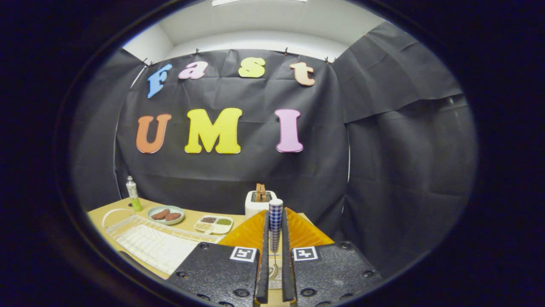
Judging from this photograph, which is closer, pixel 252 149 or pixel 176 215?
pixel 176 215

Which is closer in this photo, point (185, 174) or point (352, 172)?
point (185, 174)

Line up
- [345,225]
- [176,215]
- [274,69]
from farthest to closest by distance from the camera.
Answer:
[274,69], [345,225], [176,215]

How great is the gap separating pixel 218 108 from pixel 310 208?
3.002 feet

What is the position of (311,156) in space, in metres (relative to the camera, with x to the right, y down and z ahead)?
(0.220, -0.005, 0.838)

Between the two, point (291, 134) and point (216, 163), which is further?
point (291, 134)

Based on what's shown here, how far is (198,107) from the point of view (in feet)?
2.286

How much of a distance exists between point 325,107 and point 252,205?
85.4 cm

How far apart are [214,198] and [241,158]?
0.310 metres

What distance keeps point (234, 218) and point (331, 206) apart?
61.9 centimetres

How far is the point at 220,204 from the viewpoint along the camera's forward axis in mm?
696

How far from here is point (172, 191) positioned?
2.061 feet

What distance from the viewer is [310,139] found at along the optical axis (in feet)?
2.772

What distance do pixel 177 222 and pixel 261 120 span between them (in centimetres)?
78.2

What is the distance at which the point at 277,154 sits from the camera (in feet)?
2.595

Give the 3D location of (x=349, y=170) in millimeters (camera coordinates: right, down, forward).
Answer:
(488, 102, 824)

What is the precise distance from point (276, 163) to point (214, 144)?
37.8cm

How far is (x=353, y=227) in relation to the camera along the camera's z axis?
671 millimetres

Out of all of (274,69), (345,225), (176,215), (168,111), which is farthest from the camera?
(274,69)

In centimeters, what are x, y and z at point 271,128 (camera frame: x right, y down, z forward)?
(-3.2, -18.9, 79.6)

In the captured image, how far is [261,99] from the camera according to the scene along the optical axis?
80.5 centimetres

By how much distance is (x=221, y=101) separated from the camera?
73.5 centimetres

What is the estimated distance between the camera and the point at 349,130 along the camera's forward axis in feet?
2.741
